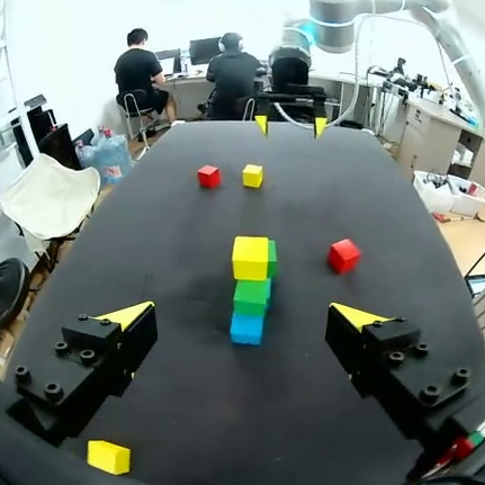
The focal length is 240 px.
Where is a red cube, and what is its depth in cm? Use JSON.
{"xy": [343, 259], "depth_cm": 27.6}
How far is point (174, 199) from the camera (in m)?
0.429
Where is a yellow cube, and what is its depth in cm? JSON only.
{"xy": [250, 251], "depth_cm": 21.8}
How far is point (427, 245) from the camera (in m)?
0.315
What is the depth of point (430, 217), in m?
0.367
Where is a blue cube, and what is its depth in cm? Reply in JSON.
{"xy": [245, 328], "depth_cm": 21.7}
